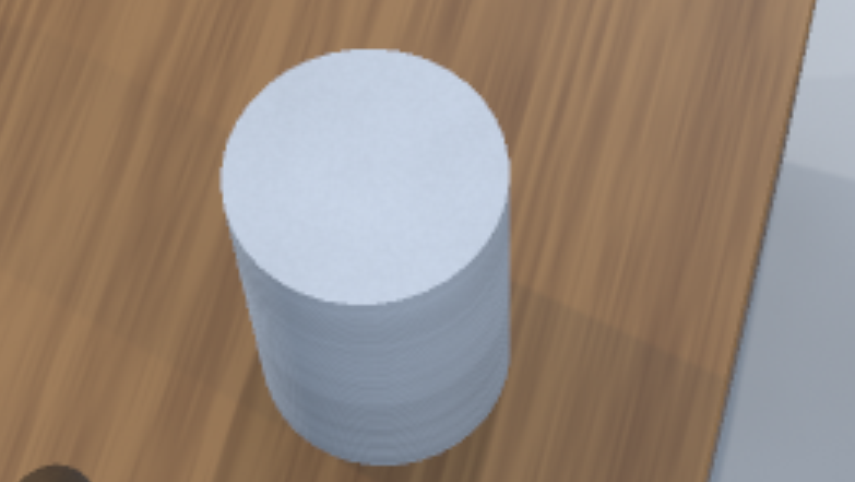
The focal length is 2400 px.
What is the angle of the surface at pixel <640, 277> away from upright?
approx. 90 deg
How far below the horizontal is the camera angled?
approx. 64 deg
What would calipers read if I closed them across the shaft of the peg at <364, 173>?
approx. 3.4 cm
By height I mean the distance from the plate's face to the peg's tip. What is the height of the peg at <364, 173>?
approx. 5.1 cm
